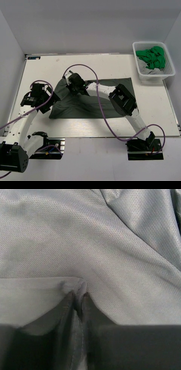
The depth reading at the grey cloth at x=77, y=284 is 146 millimetres.
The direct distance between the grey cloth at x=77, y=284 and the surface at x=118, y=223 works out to 62 millimetres.
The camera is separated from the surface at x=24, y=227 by 146 millimetres.
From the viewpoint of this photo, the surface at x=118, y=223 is 143 millimetres away.
